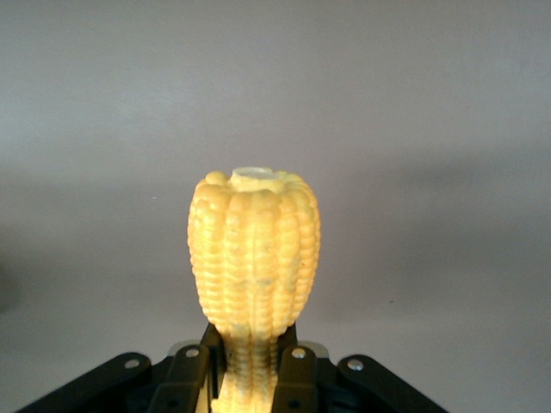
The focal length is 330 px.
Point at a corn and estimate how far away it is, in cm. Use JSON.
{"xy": [253, 225], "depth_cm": 11.2}
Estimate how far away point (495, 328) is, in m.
0.346
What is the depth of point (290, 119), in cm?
32.1
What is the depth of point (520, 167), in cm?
30.6
